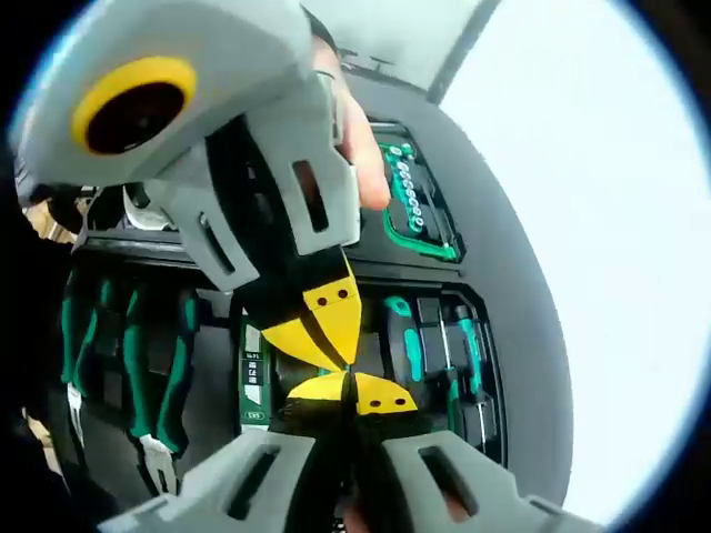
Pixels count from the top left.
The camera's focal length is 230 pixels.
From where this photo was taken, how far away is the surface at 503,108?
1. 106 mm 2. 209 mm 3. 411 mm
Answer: 3
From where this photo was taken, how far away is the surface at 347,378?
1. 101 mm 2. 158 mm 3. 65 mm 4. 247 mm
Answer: 1
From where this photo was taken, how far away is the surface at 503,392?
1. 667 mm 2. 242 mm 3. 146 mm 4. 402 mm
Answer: 3
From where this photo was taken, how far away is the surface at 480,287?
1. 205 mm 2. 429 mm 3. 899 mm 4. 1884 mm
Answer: 1
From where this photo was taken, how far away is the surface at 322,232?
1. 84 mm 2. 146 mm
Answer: 1
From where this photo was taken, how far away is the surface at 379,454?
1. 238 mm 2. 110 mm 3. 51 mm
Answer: 3
